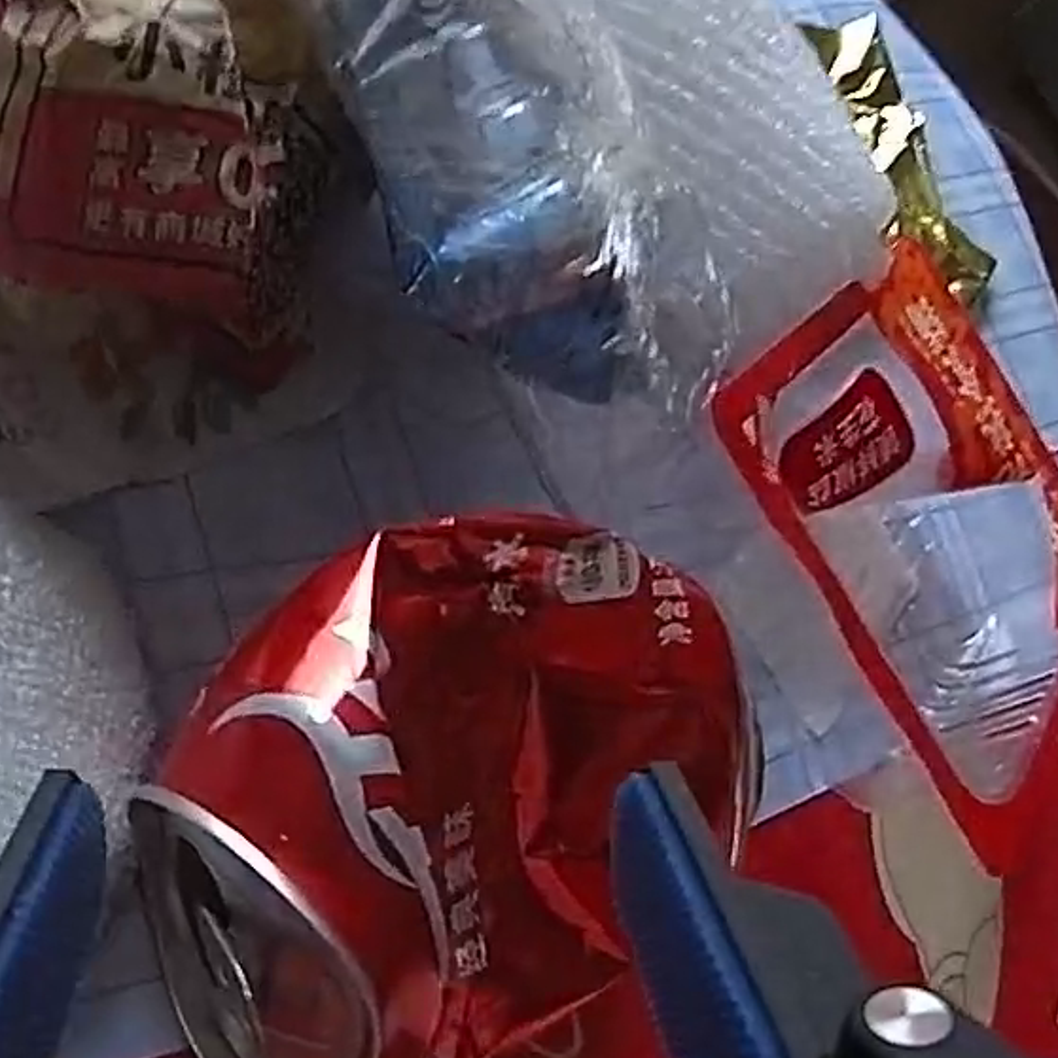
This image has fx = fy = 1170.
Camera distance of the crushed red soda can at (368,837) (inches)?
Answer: About 5.5 in from the camera.
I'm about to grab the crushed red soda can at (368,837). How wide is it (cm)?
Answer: I'd put it at 10.5 cm.
